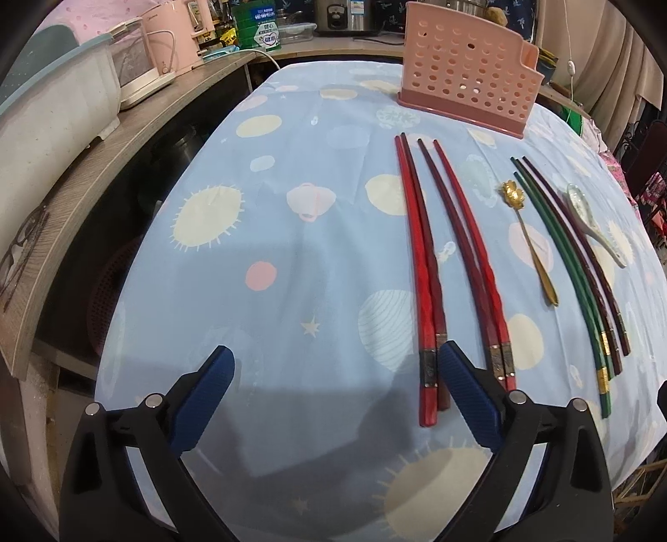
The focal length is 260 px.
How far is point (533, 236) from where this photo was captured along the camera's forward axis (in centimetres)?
16.0

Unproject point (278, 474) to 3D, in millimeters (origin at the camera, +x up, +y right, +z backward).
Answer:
(-97, -27, -92)

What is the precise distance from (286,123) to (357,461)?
0.298 m

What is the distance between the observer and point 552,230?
16.1cm

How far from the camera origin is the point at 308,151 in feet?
0.696

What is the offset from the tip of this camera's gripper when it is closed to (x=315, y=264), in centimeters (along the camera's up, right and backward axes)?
(3.8, -1.1, -2.1)

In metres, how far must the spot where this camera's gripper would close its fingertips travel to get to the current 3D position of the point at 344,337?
0.006

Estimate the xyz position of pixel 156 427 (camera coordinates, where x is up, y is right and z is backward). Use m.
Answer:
(-0.046, -0.052, -0.051)

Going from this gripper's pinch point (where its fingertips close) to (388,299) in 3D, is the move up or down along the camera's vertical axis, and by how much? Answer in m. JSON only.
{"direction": "up", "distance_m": 0.019}

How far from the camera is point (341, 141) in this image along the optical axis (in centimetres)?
21.9

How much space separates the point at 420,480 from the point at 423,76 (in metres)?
0.367

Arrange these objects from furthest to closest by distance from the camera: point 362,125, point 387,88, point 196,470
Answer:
point 387,88, point 362,125, point 196,470

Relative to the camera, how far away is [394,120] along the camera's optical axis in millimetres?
243

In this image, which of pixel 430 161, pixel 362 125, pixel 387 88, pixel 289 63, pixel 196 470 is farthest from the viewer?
pixel 289 63

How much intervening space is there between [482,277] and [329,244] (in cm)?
10.0

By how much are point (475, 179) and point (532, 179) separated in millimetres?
81

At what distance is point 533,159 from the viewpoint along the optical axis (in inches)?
8.51

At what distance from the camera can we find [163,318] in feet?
0.445

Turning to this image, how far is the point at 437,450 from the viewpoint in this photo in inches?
3.71

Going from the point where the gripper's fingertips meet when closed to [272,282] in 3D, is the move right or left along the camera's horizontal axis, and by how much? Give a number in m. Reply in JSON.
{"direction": "left", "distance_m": 0.035}

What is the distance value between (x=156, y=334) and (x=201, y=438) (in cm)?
7.0

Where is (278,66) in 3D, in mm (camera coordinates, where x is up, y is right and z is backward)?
(497, -136, -469)

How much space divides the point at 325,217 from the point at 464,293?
102 millimetres

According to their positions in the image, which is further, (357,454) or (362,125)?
(362,125)

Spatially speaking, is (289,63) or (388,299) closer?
(388,299)

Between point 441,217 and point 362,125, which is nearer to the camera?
point 441,217

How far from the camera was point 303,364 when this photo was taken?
12.2cm
